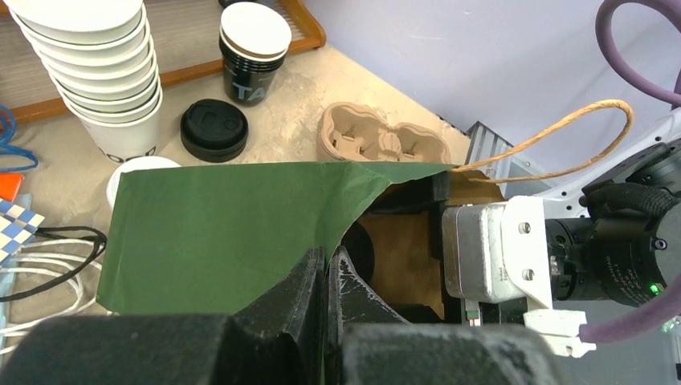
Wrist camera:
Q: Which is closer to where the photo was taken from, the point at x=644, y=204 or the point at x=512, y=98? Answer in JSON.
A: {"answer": "point at x=644, y=204"}
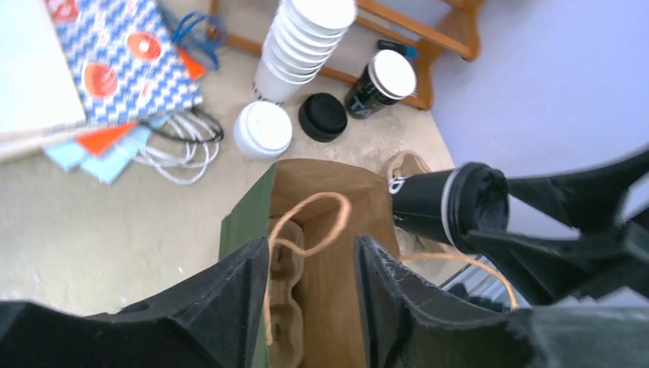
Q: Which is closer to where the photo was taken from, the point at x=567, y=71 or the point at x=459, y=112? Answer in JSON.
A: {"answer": "point at x=567, y=71"}
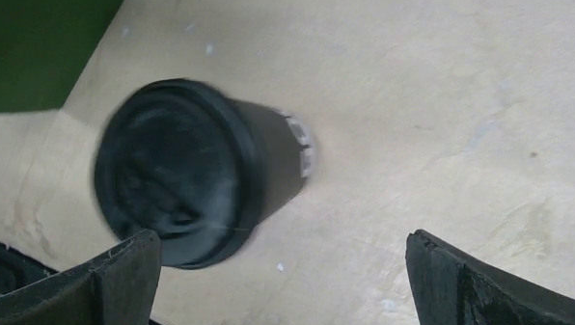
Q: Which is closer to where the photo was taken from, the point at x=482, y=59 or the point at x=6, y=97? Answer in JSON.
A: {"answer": "point at x=482, y=59"}
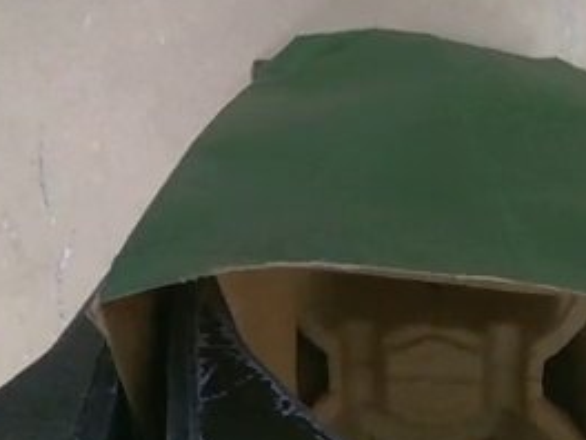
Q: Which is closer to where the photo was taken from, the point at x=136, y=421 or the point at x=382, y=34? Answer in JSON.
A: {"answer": "point at x=136, y=421"}
